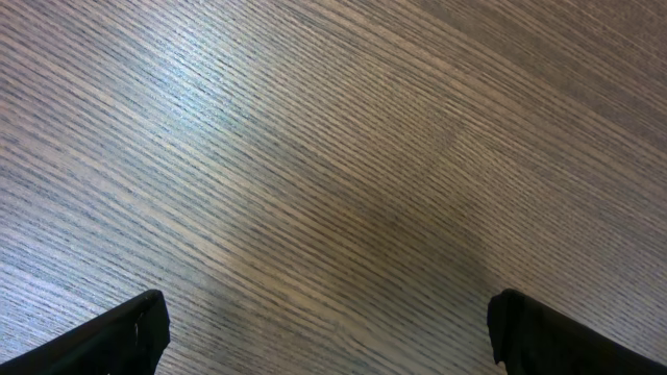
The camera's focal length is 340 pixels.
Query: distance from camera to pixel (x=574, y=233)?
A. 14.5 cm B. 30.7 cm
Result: A
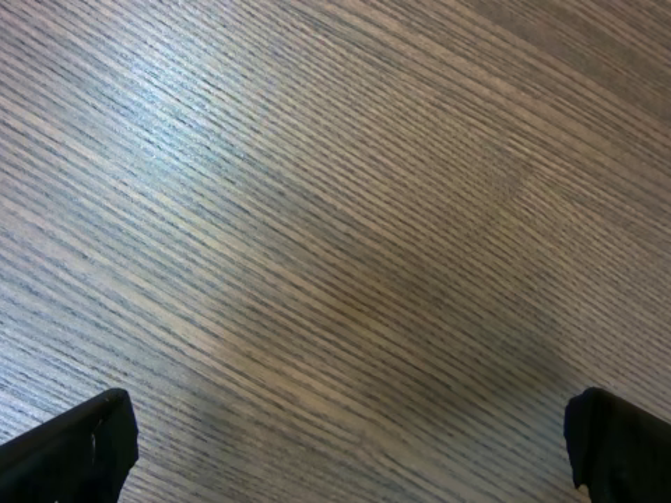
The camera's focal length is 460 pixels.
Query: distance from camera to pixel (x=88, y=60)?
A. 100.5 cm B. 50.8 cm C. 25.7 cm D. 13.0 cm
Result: D
